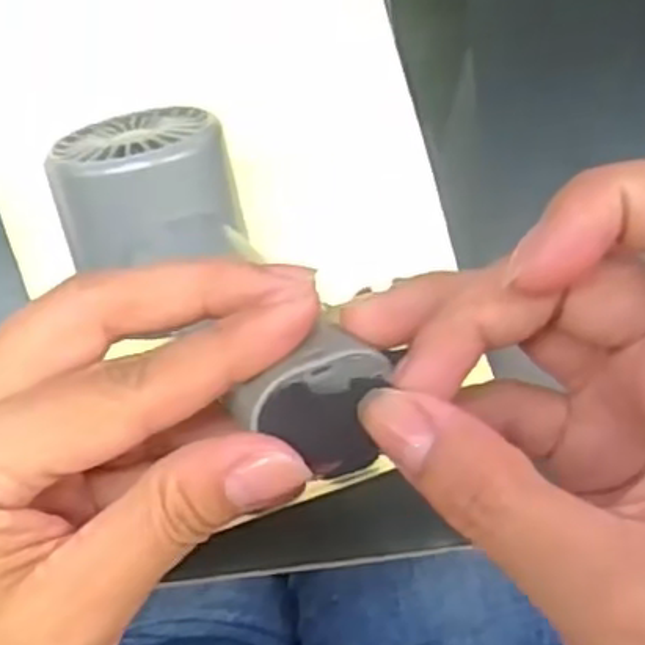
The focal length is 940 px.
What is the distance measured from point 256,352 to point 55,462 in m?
0.044

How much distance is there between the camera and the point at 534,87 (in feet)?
1.208

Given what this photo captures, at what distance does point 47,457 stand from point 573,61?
274 millimetres

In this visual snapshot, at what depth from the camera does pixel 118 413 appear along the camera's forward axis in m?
0.178

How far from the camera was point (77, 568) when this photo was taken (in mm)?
180

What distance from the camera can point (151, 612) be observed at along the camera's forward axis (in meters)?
0.455

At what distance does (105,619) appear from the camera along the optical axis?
180 mm

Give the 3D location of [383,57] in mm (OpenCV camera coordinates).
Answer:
(22, -96, 359)

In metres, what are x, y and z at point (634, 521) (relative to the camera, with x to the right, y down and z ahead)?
(0.056, 0.036, 0.170)

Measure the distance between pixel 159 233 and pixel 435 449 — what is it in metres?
0.134

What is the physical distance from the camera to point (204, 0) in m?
0.350

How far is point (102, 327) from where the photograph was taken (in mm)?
195

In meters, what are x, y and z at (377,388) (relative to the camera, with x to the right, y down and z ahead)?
(0.011, 0.013, 0.186)

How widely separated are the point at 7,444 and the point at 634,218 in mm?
121

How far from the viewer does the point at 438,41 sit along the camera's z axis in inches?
14.28

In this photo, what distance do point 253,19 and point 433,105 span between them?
7.2 centimetres

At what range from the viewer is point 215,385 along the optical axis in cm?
18.4
